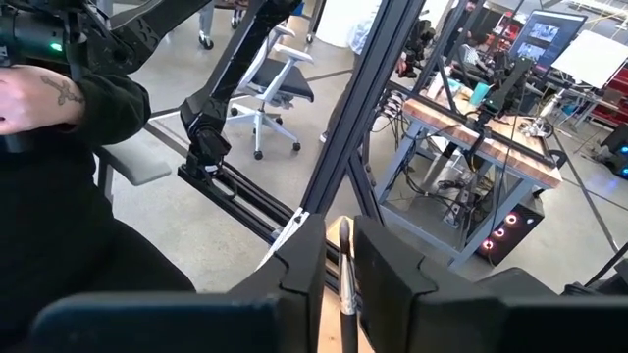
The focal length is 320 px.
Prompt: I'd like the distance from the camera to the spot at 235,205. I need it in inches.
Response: ~22.8 inches

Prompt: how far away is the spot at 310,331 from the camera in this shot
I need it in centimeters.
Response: ~7.2 centimeters

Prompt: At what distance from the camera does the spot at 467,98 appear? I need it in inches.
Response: ~73.7 inches

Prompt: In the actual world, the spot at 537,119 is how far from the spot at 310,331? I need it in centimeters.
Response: ~225.0 centimeters

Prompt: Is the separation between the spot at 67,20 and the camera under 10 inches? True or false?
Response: false

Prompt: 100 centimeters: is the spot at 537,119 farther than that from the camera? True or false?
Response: true

